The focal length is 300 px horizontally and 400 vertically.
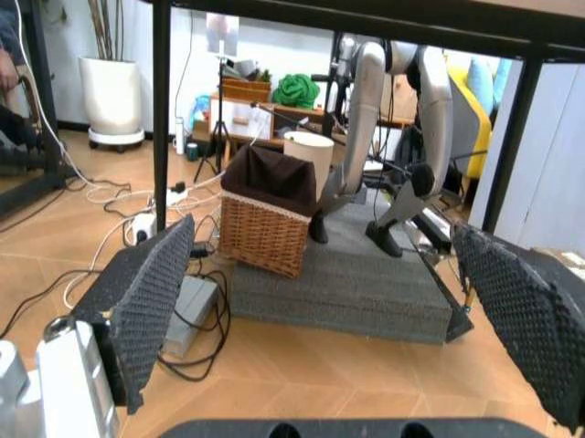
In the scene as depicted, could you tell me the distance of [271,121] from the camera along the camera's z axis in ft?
7.328

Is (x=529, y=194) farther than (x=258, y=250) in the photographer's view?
Yes

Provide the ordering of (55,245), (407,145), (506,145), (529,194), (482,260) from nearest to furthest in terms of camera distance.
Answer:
(482,260)
(506,145)
(55,245)
(529,194)
(407,145)

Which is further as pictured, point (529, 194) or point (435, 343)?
point (529, 194)

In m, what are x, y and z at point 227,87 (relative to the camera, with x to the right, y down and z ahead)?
(-0.470, -0.744, 2.153)

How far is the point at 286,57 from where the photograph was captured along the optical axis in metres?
2.387

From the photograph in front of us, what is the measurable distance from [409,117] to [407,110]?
4.1 cm

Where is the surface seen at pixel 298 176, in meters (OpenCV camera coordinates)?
(0.033, -0.152, 1.313)

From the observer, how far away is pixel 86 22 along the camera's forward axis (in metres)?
2.296

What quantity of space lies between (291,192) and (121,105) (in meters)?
1.546

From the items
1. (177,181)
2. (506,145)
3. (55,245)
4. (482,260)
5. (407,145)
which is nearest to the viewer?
(482,260)

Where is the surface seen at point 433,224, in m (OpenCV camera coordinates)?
(0.716, 0.007, 1.472)

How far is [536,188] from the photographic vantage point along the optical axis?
1.478 meters

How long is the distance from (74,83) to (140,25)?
68.3 centimetres

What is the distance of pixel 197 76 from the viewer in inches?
95.57

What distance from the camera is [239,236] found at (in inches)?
39.34

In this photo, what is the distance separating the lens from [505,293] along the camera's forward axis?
0.091 meters

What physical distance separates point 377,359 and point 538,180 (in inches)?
47.39

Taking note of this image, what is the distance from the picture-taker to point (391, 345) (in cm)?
99.8

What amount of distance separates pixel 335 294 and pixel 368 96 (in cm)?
50.2

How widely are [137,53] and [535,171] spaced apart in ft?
9.122

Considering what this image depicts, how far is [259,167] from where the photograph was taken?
131.0cm

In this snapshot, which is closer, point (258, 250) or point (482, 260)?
point (482, 260)
